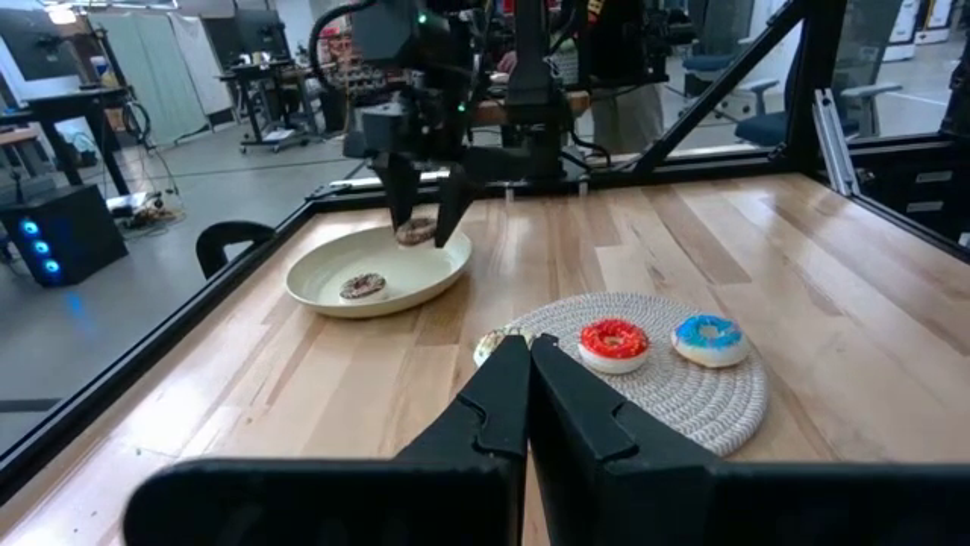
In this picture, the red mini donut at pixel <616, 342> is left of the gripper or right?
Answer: Right.
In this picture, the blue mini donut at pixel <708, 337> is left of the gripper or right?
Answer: Right.
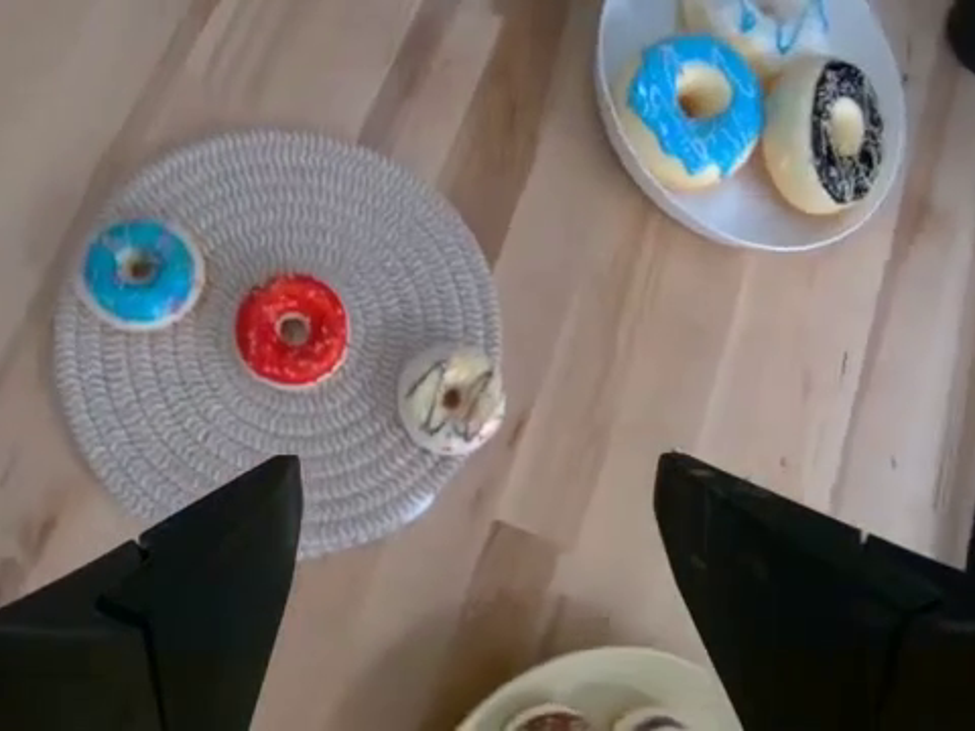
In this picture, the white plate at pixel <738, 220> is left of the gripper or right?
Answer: Right.
